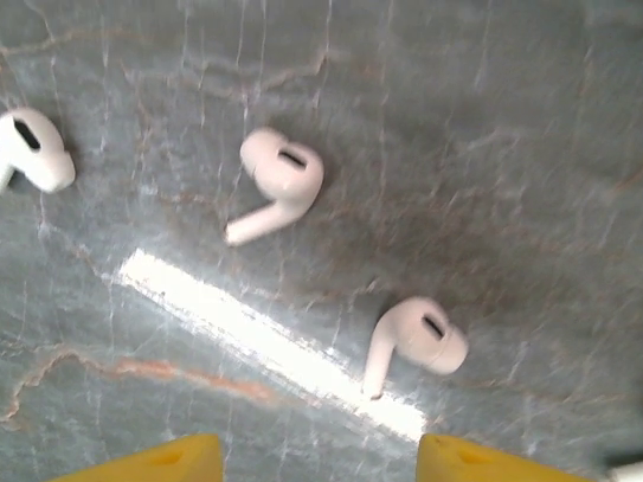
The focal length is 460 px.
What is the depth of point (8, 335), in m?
0.157
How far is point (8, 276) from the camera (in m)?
0.151
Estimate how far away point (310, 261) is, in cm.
12.7
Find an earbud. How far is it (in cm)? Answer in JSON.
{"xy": [30, 142], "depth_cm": 12.3}
